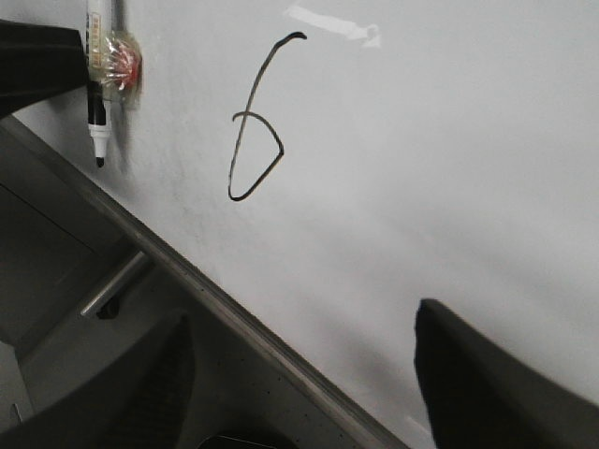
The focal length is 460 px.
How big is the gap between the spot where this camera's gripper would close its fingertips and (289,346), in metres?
0.165

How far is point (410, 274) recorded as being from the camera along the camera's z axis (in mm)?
209

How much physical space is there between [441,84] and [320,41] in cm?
6.3

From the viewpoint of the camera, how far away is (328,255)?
239mm

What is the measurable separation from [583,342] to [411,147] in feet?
0.319

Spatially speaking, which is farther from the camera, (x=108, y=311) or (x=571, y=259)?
(x=108, y=311)

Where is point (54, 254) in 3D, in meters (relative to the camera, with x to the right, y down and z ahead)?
(-0.698, 0.113, 1.299)

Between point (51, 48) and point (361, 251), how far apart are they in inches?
8.58

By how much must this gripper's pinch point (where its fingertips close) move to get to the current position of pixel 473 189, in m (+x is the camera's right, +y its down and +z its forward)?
(0.066, -0.042, 0.064)

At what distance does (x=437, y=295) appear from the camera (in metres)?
0.202

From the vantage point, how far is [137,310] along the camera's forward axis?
1.392m

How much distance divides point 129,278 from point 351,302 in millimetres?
1317

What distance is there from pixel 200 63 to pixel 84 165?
0.185 meters

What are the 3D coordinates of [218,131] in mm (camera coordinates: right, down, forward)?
(-50, -50, 272)

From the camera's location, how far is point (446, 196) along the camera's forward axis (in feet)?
0.620

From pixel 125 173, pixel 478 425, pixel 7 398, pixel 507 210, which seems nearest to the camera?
pixel 478 425

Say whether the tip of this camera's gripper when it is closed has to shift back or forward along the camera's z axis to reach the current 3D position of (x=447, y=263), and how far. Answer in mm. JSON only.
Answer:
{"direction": "forward", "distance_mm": 78}

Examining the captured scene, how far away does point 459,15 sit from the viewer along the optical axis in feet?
0.559

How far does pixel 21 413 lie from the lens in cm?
49.2

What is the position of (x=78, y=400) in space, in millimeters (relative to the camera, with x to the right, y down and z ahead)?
(-36, 30, 74)

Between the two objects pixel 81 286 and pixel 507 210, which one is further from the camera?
pixel 81 286

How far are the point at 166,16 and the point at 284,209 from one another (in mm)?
141

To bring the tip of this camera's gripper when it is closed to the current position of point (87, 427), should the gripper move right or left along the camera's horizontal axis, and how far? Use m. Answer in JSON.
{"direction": "left", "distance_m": 0.032}

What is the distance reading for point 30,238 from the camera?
1220 mm

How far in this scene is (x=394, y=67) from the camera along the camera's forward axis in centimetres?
19.1

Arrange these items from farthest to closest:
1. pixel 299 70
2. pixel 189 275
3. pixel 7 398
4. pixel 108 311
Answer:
1. pixel 108 311
2. pixel 7 398
3. pixel 189 275
4. pixel 299 70
